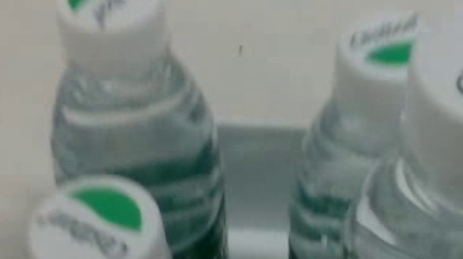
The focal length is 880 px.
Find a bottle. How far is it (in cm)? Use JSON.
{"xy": [350, 135], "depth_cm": 27.8}
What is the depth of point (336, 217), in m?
0.298
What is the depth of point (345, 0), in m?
0.574
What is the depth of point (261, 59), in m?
0.536
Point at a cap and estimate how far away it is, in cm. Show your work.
Position in the image: (110, 8)
Opposite edges: (61, 31), (164, 12)
Span in the image = sqrt((164 - 61)**2 + (31 - 12)**2) = 105 px
Real span ~ 3.1 cm
Depth = focal length * real span / span in the image = 880 * 3.1 / 105 = 26.0 cm
